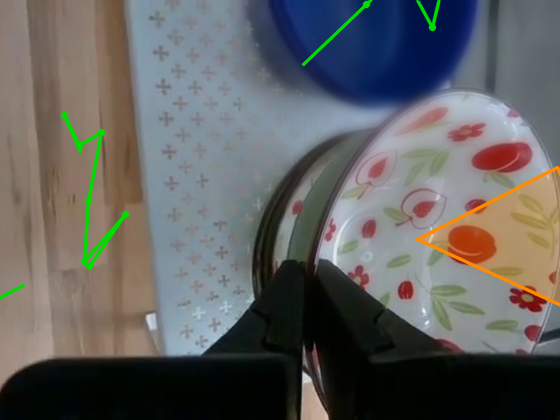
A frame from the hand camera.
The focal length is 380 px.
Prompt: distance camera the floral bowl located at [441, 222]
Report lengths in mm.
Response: 168

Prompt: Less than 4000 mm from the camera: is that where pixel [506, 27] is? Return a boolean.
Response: True

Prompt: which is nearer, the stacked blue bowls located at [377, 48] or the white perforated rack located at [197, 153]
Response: white perforated rack

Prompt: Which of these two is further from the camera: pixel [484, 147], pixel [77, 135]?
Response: pixel [77, 135]

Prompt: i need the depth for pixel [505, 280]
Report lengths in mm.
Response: 164

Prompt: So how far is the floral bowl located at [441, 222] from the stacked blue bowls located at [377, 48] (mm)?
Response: 120

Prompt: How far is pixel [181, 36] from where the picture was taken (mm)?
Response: 188

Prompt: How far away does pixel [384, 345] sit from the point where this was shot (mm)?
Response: 60

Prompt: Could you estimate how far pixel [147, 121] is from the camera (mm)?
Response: 184

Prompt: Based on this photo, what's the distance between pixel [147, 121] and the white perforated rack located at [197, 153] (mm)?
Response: 29

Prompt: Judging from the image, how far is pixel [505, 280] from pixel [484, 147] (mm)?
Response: 60

